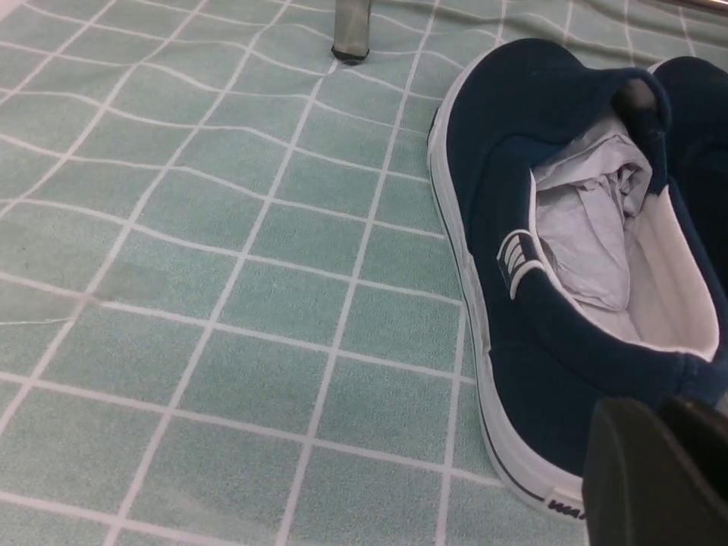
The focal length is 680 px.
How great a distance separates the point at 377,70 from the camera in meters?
0.422

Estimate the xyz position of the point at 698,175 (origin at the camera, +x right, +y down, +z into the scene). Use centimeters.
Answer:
(14.4, -4.2, 29.3)

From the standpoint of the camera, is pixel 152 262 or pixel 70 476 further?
pixel 152 262

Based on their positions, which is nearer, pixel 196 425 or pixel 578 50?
pixel 196 425

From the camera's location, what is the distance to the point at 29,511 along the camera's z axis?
215 mm

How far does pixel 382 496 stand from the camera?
23.1 cm

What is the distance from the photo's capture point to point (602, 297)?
0.274 metres

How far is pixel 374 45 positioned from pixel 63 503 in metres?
0.329

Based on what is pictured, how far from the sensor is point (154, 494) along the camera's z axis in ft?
0.733

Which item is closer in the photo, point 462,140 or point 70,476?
point 70,476

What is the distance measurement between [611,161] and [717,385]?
11.7 centimetres

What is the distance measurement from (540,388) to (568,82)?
13.7 cm

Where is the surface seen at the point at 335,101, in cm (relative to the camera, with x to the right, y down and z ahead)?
(-1.6, -9.8, 39.2)

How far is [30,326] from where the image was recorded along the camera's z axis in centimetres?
26.3

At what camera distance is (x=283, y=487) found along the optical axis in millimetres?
229

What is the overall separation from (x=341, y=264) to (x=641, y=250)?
0.125 metres

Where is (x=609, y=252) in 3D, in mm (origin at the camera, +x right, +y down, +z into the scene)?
(100, -9, 277)

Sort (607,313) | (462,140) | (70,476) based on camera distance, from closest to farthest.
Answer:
1. (70,476)
2. (607,313)
3. (462,140)

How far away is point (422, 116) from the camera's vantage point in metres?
0.395

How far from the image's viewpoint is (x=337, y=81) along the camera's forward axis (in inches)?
16.04

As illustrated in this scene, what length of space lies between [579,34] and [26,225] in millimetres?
385

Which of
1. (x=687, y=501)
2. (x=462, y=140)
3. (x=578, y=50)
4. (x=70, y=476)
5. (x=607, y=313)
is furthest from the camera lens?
(x=578, y=50)

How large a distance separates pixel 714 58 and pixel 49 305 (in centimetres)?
46.8
